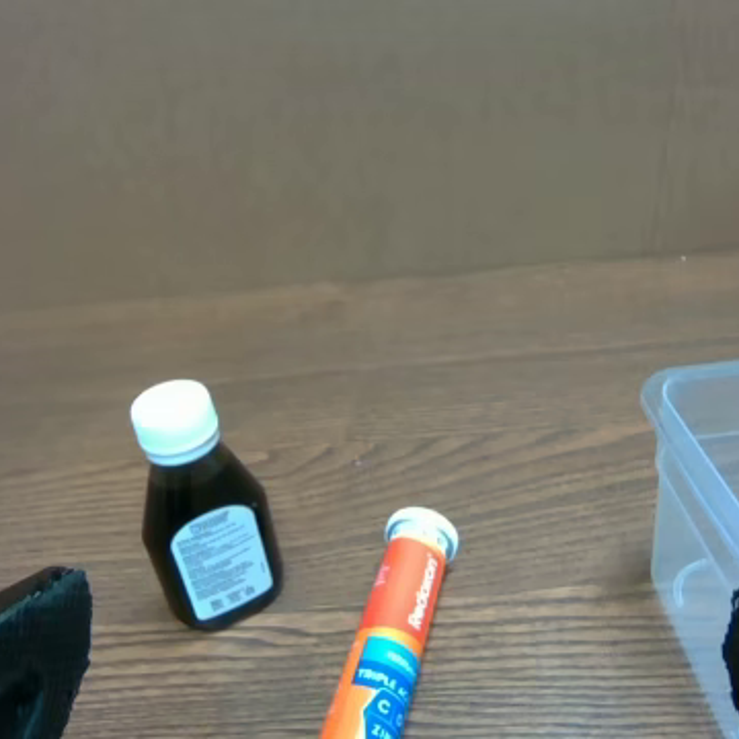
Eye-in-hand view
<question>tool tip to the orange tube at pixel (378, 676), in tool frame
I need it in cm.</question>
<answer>left 1.0, down 13.0, forward 9.5</answer>
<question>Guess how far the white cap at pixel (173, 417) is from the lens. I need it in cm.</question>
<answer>25.1</answer>
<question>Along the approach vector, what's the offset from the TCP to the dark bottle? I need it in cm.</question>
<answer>14.1</answer>
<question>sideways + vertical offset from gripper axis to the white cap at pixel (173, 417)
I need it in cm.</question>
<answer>left 8.8, down 5.4</answer>
